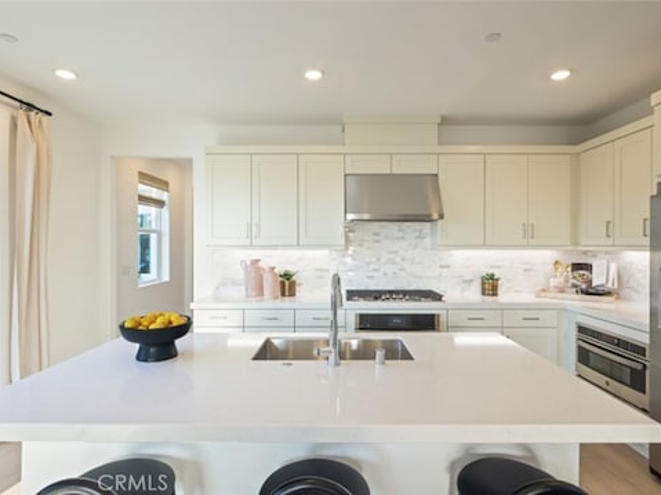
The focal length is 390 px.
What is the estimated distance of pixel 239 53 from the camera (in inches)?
94.7

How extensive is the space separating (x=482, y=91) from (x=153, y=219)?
4308 mm

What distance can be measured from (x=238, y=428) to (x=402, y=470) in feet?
2.03

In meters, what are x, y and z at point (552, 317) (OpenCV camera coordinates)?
(1.90, 0.60, 3.28)

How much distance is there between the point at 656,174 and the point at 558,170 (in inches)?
48.4

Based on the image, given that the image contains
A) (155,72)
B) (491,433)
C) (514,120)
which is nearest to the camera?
(491,433)

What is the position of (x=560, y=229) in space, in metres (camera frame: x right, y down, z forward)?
(2.14, -0.17, 3.56)

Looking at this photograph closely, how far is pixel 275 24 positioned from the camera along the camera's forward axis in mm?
2089

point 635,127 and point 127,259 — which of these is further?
point 127,259

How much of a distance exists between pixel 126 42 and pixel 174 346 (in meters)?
1.79

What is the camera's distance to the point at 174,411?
120 centimetres

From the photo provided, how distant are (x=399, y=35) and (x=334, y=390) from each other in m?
1.91

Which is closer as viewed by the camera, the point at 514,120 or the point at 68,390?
the point at 68,390

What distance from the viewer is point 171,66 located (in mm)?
2610

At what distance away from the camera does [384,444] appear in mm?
1351

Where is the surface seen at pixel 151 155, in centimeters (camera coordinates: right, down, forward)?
(-178, -92, 390)

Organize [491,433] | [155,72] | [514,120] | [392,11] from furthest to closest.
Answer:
[514,120] → [155,72] → [392,11] → [491,433]

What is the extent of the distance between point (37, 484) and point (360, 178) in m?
2.92

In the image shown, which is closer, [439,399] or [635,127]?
[439,399]

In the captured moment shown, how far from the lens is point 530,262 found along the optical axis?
386 cm

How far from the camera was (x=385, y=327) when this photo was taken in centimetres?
331

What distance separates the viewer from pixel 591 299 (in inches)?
131

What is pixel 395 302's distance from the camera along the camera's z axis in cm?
332
